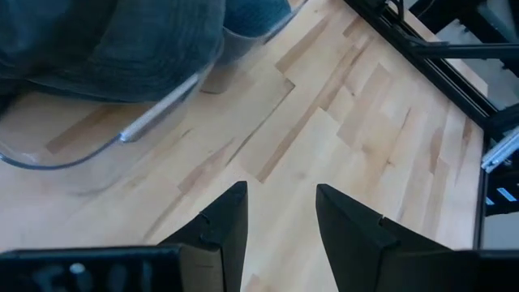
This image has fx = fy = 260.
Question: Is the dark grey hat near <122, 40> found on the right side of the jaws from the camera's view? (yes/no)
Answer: no

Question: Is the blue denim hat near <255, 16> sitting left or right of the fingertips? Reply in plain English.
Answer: Measured against the claw, the blue denim hat near <255, 16> lies left.

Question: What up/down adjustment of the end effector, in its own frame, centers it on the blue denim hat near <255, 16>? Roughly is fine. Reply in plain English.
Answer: For the arm to point straight at the blue denim hat near <255, 16>, its up/down shift in the gripper's own frame is 4 inches up.

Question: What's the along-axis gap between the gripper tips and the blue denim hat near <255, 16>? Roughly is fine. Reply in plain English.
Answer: Along where the gripper points, the separation between its tips and the blue denim hat near <255, 16> is 8 inches.

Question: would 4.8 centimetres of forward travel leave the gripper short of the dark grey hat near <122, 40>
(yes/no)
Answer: yes

